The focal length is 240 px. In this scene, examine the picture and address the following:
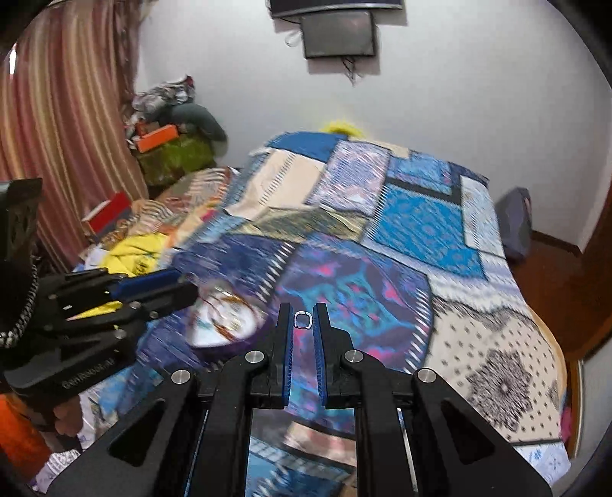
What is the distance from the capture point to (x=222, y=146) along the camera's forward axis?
162.7 centimetres

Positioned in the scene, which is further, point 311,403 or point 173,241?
point 173,241

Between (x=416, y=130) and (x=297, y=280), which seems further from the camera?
(x=416, y=130)

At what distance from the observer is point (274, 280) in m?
0.307

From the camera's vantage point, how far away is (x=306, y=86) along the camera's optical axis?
3.739 ft

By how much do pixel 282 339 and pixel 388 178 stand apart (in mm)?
596

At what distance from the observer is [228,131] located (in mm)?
1521

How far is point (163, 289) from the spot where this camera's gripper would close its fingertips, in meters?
0.094

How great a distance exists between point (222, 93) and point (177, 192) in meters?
0.873

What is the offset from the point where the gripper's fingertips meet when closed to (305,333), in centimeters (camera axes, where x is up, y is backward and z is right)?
(-5.4, -12.5, 0.6)

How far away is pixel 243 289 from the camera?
0.308 m

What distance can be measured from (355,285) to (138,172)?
1856 mm

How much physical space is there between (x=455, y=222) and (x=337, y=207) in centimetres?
29.8

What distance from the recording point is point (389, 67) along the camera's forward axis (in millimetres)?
892

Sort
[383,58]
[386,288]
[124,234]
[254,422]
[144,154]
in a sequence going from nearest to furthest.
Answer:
1. [254,422]
2. [386,288]
3. [124,234]
4. [383,58]
5. [144,154]

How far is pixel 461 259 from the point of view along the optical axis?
394mm

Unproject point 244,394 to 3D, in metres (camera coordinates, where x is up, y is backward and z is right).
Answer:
(-0.041, -0.059, -0.016)

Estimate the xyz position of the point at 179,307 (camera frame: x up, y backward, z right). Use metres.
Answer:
(-0.036, -0.138, -0.078)

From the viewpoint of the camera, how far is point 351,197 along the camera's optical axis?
21.96 inches

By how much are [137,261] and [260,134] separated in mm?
1303

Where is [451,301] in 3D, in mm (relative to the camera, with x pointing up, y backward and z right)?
(-66, -268, 207)

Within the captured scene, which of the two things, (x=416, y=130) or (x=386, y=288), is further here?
(x=416, y=130)

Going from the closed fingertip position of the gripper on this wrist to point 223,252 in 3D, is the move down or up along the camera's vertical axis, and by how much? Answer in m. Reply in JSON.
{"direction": "up", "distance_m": 0.038}

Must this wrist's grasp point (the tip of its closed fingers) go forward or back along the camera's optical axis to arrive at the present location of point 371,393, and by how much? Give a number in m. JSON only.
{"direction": "back", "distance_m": 0.072}

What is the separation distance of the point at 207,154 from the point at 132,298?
1.750 m

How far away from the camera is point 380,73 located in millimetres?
938

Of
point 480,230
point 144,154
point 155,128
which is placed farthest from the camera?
point 144,154
